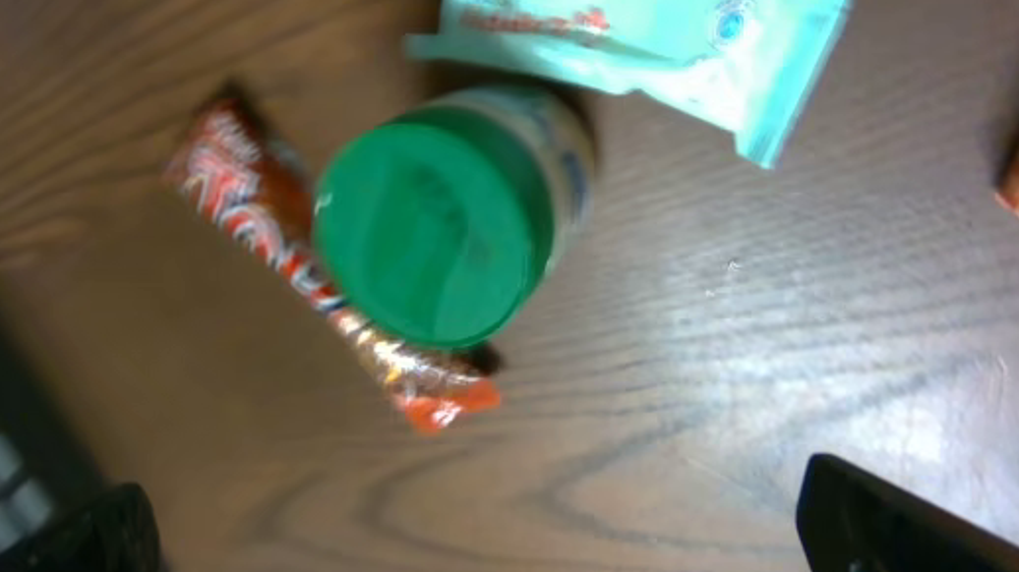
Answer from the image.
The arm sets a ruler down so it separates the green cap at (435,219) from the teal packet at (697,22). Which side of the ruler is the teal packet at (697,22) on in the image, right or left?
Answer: right
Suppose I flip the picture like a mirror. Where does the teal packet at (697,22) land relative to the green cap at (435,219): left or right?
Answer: left
